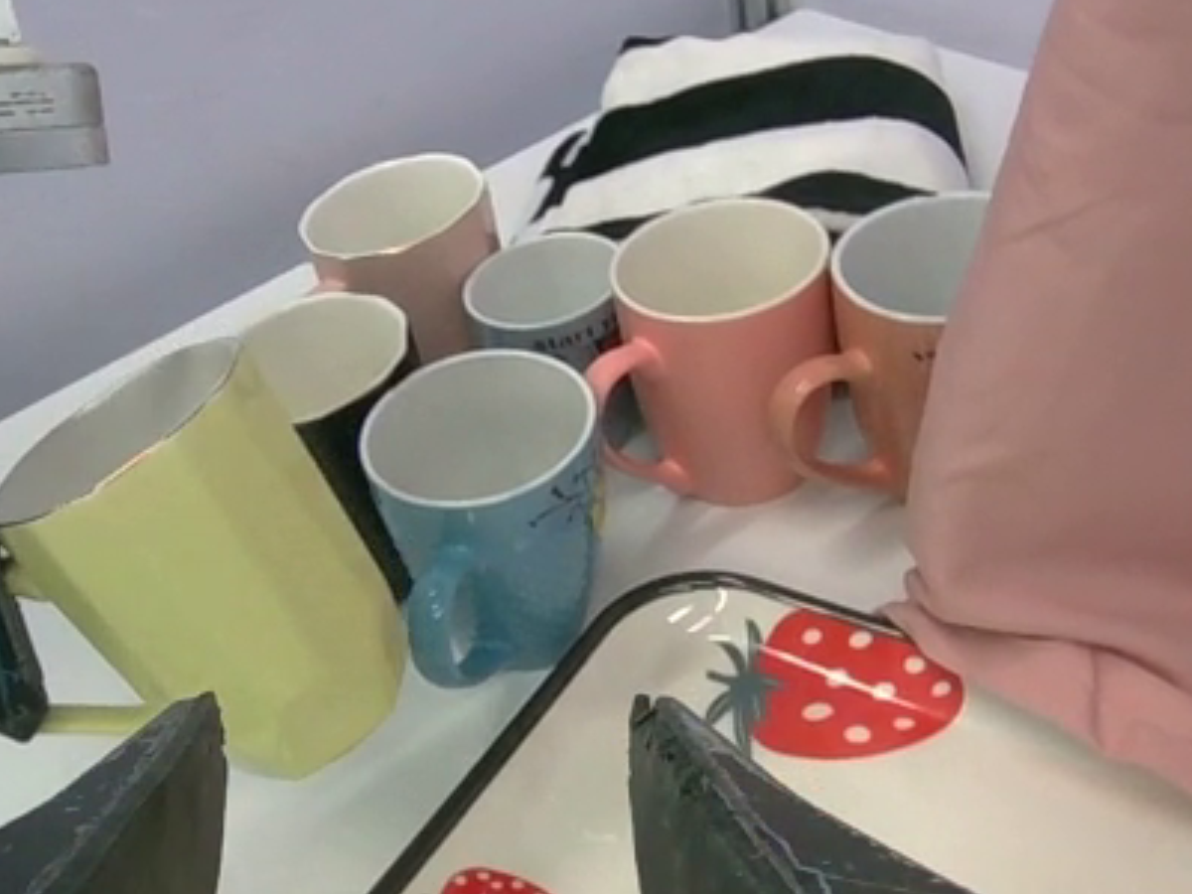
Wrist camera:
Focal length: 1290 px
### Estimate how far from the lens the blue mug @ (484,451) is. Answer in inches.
~19.0 in

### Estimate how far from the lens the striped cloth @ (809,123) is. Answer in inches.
~24.7 in

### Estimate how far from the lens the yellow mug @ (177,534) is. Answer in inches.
~12.7 in

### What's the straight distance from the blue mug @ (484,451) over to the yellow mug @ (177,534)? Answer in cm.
~18.4 cm

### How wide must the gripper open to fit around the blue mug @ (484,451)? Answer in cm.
~7.2 cm

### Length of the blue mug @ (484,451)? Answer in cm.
~11.7 cm

